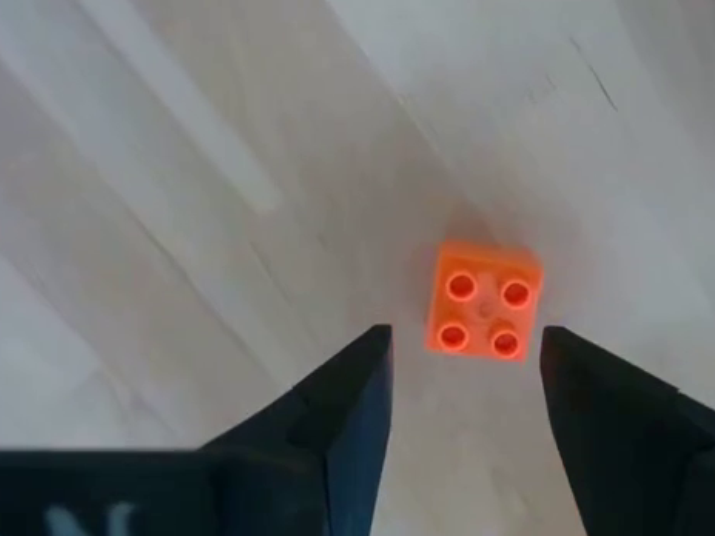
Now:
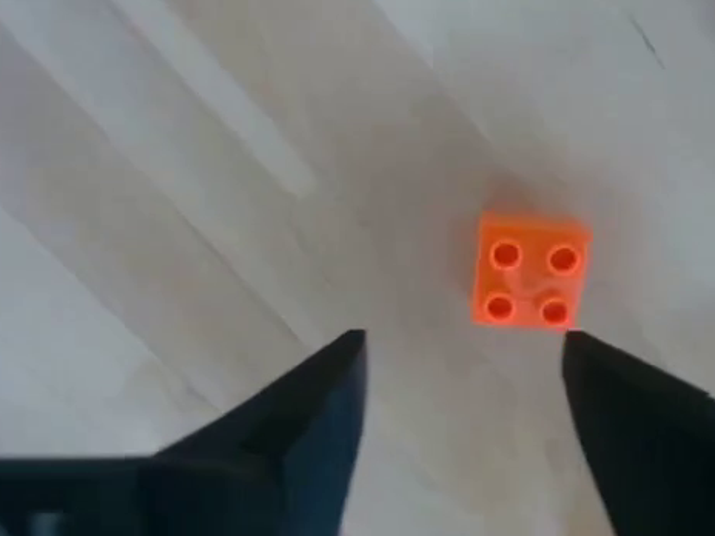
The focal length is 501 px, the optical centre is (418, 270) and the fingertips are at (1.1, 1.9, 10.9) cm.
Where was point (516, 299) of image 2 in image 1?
[470, 329]
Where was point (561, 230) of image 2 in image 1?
[516, 264]
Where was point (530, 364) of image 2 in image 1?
[481, 393]
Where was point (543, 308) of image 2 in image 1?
[494, 339]
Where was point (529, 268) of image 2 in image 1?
[483, 300]
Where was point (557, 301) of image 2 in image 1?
[508, 332]
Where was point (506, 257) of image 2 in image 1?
[461, 288]
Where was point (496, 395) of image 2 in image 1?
[447, 422]
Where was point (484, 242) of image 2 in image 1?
[442, 272]
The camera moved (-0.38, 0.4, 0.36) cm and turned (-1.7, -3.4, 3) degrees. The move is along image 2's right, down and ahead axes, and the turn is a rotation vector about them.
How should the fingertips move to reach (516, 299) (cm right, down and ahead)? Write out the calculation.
In image 1: (470, 329)
Lens distortion: small, but there's too little parallax to triangulate reliably
Estimated depth: about 15.5 cm
Right of the camera = (x - centre x) * depth / focal length = (516 - 418) * 15.5 / 501 = 3.0 cm
Down from the camera = (y - centre y) * depth / focal length = (299 - 270) * 15.5 / 501 = 0.9 cm
From the fingertips = (right, down, depth) - fingertips = (3.0, 0.9, 15.5) - (1.1, 1.9, 10.9) = (1.9, -1.0, 4.6) cm
Would the fingertips close on that exact spot? no
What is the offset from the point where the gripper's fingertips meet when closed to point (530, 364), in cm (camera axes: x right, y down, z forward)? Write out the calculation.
In image 1: (481, 393)
Lens distortion: small
Corrected for the turn = (481, 393) rotated by (1.7, 3.4, -3) degrees = (517, 374)
Parallax in x = 517 - 530 = -13 px
Pixels from centre = 517 - 418 = 99 px
Depth = (focal length * move right - pixels from centre * move ahead) / parallax = (501 * (-0.38) - 99 * 0.36) / (-13) = (-190.38 - 35.64) / (-13) = -226.02 / (-13) = 17.4 cm
Right of the camera = (x - centre x) * depth / focal length = (530 - 418) * 17.4 / 501 = 3.9 cm
Down from the camera = (y - centre y) * depth / focal length = (364 - 270) * 17.4 / 501 = 3.3 cm
From the fingertips = (right, down, depth) - fingertips = (3.9, 3.3, 17.4) - (1.1, 1.9, 10.9) = (2.8, 1.4, 6.5) cm
Would the fingertips close on that exact spot? no
